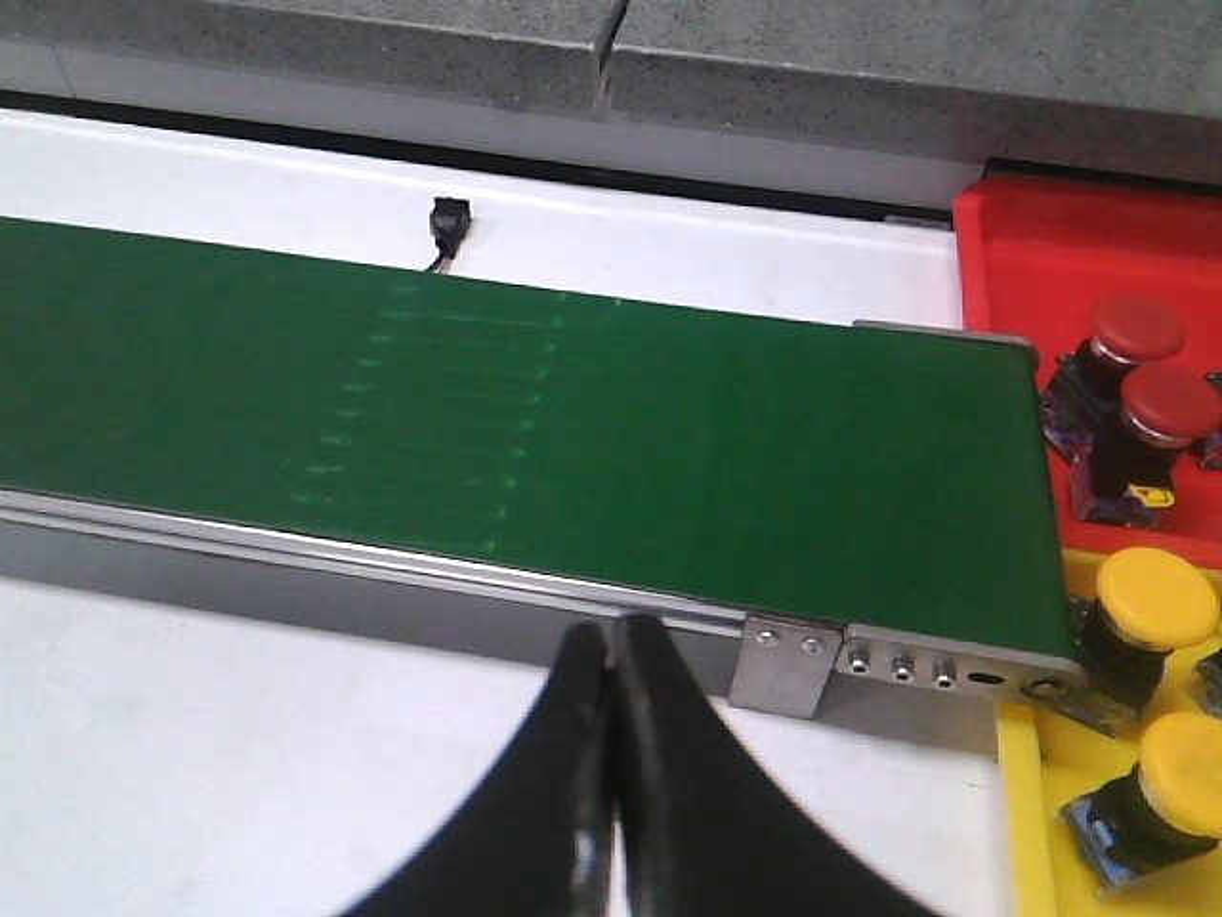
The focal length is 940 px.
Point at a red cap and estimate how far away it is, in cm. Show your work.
Position in the image: (1138, 329)
Edge pixels: (1095, 328), (1184, 328)
Size in pixels = 1184 - 1095 = 89 px
Real size ≈ 3.6 cm
Distance from the camera = focal length × real size / size in pixels = 940 × 3.6 / 89 = 38.0 cm
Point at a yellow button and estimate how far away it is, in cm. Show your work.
Position in the image: (1159, 600)
Edge pixels: (1134, 548), (1184, 647)
Size in pixels = √((1184 - 1134)² + (647 - 548)²) = 111 px
Real size ≈ 3.6 cm
Distance from the camera = focal length × real size / size in pixels = 940 × 3.6 / 111 = 30.5 cm
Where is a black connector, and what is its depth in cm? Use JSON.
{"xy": [451, 211], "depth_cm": 55.4}
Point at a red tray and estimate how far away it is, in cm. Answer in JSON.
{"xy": [1045, 247], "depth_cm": 55.0}
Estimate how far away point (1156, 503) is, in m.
0.391
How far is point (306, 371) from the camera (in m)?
0.392
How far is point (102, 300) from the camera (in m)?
0.419
